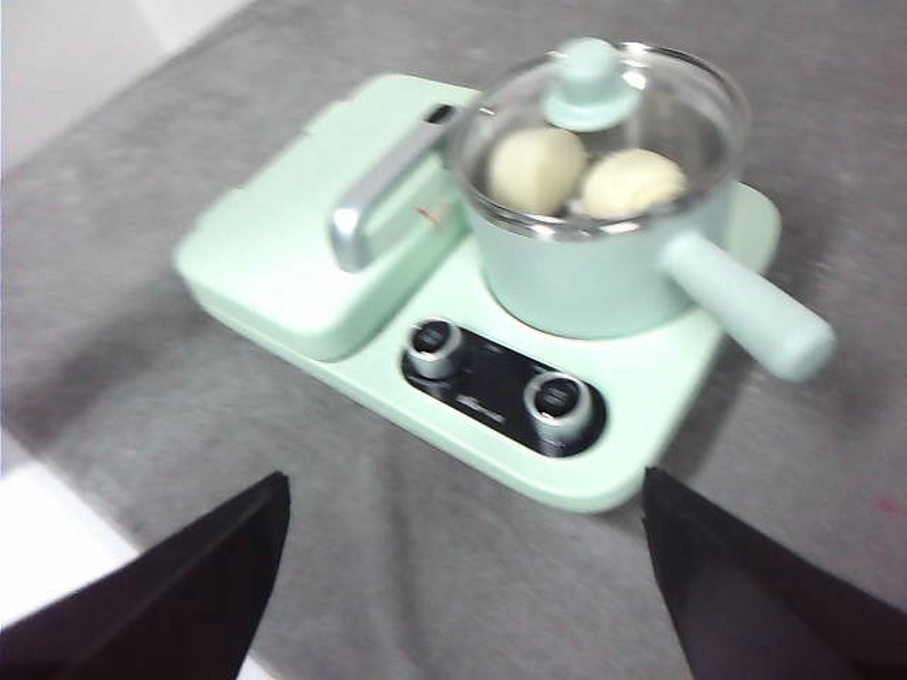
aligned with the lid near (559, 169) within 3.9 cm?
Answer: No.
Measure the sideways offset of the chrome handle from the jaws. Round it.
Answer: 7 cm left to line up with the chrome handle.
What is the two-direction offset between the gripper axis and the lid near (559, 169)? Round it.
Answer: The sideways and vertical offset from the gripper's axis to the lid near (559, 169) is 6 cm right and 3 cm up.
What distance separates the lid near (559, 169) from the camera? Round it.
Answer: The depth is 38 cm.
